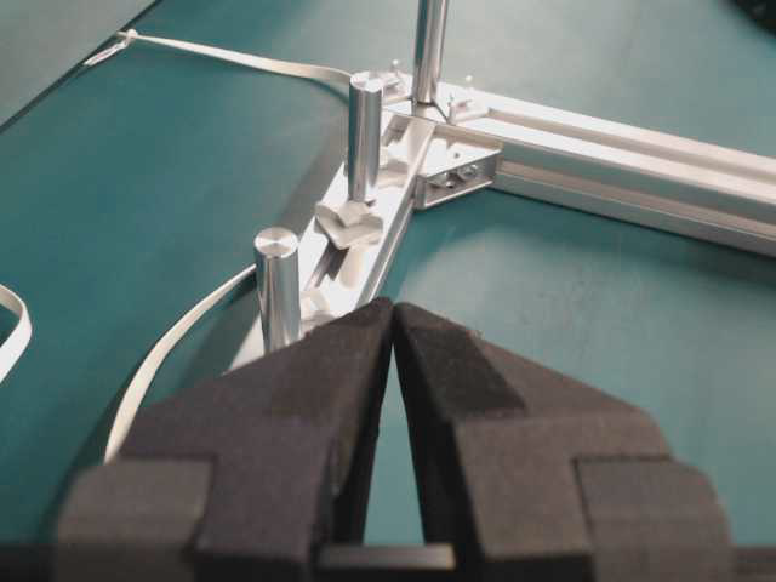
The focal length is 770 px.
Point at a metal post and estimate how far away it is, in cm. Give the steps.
Pixel: (275, 245)
Edge pixels: (258, 290), (298, 287)
Size in the image = √((298 - 258)² + (290 - 287)²) = 40 px
Real size ≈ 1.1 cm
Depth = focal length × real size / size in the image = 770 × 1.1 / 40 = 21.2 cm
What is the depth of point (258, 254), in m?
0.20
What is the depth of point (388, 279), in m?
0.31
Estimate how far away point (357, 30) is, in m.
0.44
